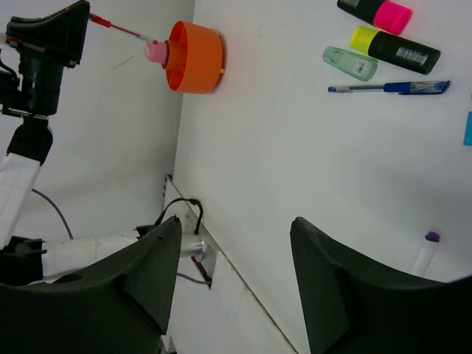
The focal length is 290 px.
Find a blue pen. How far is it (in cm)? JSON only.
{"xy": [422, 88], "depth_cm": 29.4}
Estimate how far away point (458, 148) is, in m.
0.271
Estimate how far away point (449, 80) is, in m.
0.276
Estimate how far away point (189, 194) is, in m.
0.846
